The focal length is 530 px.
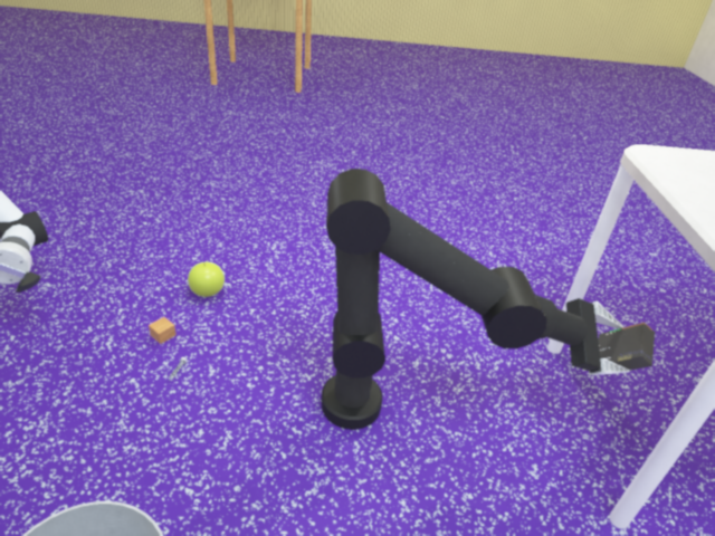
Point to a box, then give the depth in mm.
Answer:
(628, 346), 881 mm

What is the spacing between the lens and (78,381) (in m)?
0.969

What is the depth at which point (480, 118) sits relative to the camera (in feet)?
7.478

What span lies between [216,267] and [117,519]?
58.1 cm

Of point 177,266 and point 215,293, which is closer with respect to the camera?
point 215,293

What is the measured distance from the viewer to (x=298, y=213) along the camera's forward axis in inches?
59.61

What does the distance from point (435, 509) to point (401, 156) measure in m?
1.323

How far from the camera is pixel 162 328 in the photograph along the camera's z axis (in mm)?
1052

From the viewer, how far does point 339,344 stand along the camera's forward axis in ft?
2.710

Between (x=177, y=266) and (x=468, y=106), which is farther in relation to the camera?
(x=468, y=106)

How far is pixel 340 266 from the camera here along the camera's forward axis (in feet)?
2.492

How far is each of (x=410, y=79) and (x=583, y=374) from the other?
1980 millimetres

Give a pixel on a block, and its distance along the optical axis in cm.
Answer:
[162, 329], 104.9 cm

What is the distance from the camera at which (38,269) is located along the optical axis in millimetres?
1219

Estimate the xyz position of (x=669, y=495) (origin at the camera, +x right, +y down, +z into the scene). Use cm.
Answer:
(51.9, 37.8, 87.4)

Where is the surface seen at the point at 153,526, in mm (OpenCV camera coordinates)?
(-256, 324, 660)

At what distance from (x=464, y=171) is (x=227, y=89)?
3.802ft

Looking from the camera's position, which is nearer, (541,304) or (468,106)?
(541,304)

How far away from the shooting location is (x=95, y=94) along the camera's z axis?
2156mm
